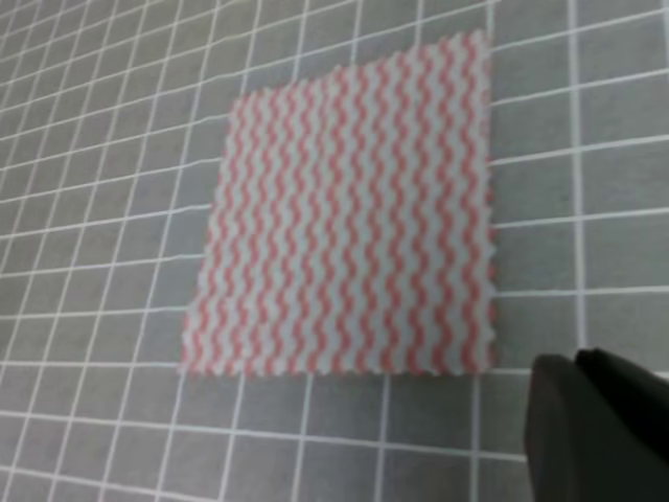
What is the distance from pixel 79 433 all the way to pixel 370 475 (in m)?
0.218

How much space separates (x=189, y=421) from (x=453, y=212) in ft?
0.658

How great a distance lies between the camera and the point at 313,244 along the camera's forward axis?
0.393 metres

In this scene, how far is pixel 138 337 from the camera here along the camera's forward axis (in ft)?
1.440

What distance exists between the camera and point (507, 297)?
31.8 centimetres

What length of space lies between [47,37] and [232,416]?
0.518 metres

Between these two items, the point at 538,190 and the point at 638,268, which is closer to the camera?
the point at 638,268

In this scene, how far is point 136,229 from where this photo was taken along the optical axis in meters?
0.485

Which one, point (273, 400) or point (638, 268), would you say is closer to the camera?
point (638, 268)

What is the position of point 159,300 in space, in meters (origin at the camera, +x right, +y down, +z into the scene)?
(-0.114, 0.021, 0.442)

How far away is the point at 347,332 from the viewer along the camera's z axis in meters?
0.355

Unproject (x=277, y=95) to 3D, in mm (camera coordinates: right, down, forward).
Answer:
(-34, -126, 463)

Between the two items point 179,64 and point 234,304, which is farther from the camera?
point 179,64

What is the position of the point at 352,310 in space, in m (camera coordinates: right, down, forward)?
(0.016, 0.023, 0.360)

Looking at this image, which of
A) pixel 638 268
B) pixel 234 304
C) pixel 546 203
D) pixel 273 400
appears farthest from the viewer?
pixel 234 304

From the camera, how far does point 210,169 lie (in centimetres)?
47.0

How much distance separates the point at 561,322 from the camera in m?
0.300

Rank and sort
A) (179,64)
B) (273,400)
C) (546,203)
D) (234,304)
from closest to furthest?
(546,203) < (273,400) < (234,304) < (179,64)

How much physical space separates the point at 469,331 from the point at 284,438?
11.8cm

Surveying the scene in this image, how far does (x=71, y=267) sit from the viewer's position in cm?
50.7

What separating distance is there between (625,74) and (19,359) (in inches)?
17.97

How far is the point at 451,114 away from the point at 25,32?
55.9 centimetres

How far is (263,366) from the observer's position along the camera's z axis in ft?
1.225
